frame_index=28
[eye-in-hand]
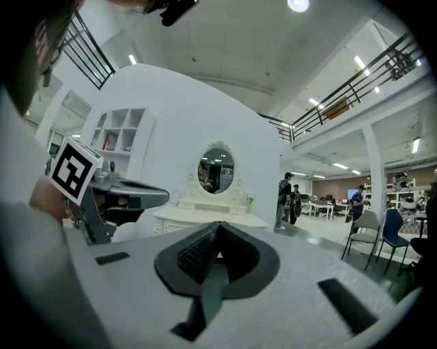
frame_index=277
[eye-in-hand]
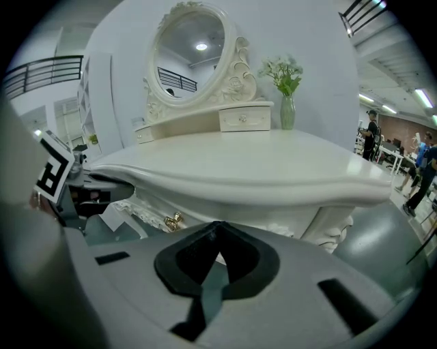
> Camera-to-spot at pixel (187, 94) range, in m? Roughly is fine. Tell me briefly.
Maybe 0.5 meters.
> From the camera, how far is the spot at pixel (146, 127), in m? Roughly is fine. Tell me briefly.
Estimated at 0.5 meters.
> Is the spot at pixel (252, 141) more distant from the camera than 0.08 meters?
yes
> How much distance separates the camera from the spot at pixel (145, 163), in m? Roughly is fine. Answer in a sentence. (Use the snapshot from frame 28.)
It's 1.2 meters away.
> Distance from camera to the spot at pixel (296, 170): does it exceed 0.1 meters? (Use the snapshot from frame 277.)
no
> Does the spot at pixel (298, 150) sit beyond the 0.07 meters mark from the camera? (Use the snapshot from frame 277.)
yes
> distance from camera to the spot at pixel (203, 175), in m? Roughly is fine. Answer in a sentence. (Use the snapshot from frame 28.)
It's roughly 1.2 meters from the lens.
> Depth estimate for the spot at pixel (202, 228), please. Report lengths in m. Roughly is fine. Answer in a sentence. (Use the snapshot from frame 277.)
It's 0.1 meters away.
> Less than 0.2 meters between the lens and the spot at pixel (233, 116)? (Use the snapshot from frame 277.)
no
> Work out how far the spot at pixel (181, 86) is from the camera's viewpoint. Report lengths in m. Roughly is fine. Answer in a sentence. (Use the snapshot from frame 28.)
Its depth is about 1.4 meters.
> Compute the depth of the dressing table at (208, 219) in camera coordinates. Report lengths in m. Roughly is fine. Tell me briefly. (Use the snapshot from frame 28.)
0.8 meters.
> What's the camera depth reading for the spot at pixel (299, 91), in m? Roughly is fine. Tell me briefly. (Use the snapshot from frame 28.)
Around 2.9 meters.
